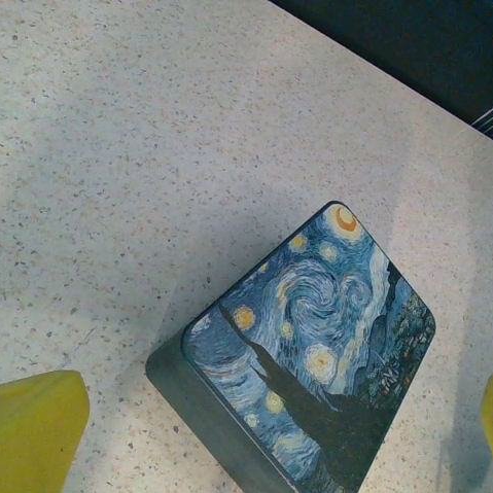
Find: distance between gripper tips and the swirl-printed case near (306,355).

14.3 centimetres.

